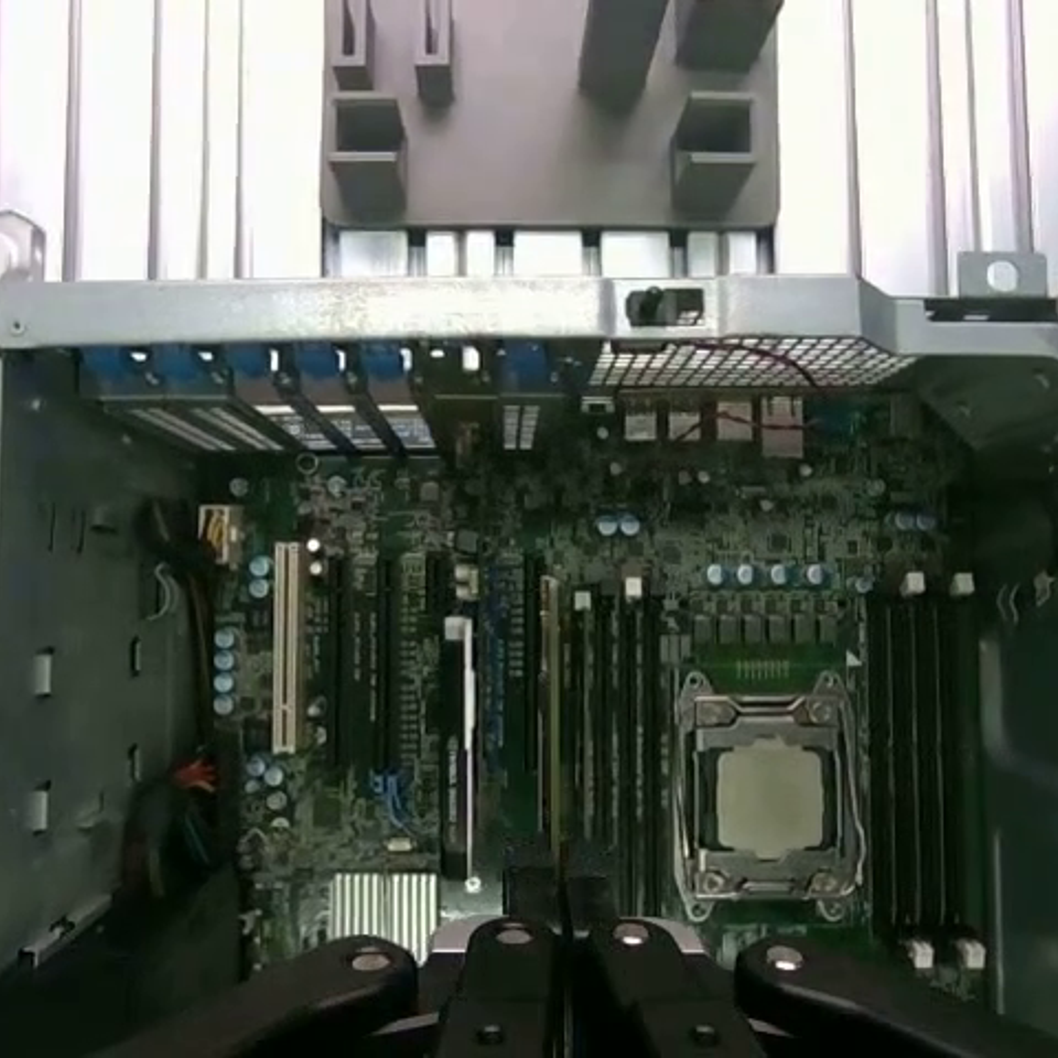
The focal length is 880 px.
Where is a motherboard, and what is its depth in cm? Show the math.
Position in the image: (657, 644)
Edge pixels: (215, 714), (971, 692)
Apparent size = √((971 - 215)² + (714 - 692)²) = 756 px
True size ≈ 31.6 cm
Depth = focal length · true size / apparent size = 880 · 31.6 / 756 = 36.8 cm
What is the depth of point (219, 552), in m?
0.346
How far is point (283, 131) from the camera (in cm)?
40.2
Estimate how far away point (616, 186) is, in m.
0.394
